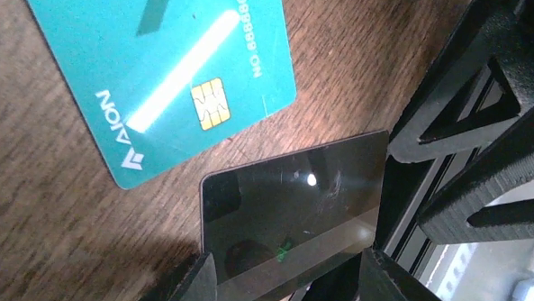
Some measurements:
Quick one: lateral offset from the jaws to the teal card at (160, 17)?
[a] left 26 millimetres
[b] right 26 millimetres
[a]
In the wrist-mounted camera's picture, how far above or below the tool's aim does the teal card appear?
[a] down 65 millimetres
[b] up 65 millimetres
[b]
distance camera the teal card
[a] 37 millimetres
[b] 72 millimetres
[b]
